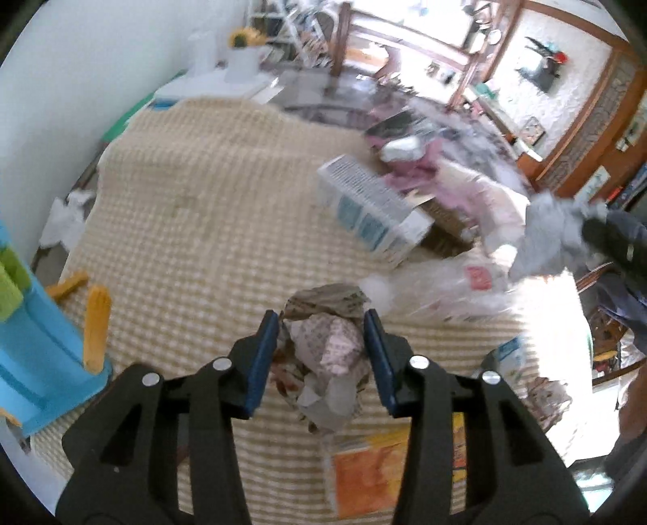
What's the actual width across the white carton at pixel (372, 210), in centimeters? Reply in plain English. The width of the white carton at pixel (372, 210) is 5.6 cm.
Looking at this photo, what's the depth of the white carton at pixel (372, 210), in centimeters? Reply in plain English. Along the camera's viewing axis, the white carton at pixel (372, 210) is 20.5 cm out.
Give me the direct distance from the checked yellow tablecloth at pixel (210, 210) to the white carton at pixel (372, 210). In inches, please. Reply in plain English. A string stretched from the checked yellow tablecloth at pixel (210, 210) to the white carton at pixel (372, 210) would measure 6.0 in.
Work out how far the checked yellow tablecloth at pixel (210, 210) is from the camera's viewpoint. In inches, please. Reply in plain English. In camera coordinates, the checked yellow tablecloth at pixel (210, 210) has a depth of 8.9 in.
